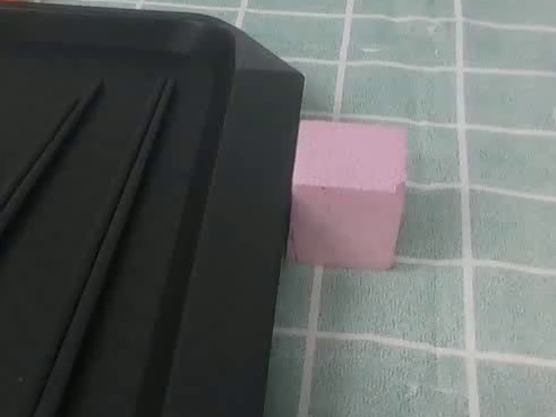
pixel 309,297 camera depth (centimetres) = 33.8
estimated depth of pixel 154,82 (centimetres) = 42.5
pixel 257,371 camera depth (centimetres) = 26.4
